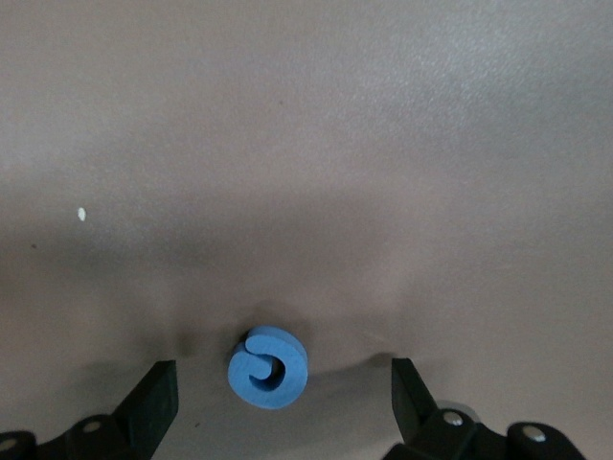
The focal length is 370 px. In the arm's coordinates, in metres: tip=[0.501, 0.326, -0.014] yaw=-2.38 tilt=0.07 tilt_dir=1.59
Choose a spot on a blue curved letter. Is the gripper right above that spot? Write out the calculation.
Blue curved letter: pixel (268, 368)
Spot straight below the gripper: (284, 366)
Offset right in the image ~ -0.004 m
Offset up in the image ~ 0.008 m
Image right, in the arm's axes = (cos(yaw), sin(yaw)) = (cos(-2.38), sin(-2.38)) = (-0.724, -0.690)
Image up, in the arm's axes = (-sin(yaw), cos(yaw)) = (0.690, -0.724)
Move = offset right * image right + offset up * image up = -0.004 * (-0.724, -0.690) + 0.008 * (0.690, -0.724) = (0.008, -0.003) m
Goal = tip + move = (0.501, 0.326) + (0.008, -0.003) = (0.509, 0.323) m
Length of the move = sqrt(0.008**2 + (-0.003)**2) = 0.009 m
Lined up (within 0.02 m)? 0.009 < 0.02, so yes
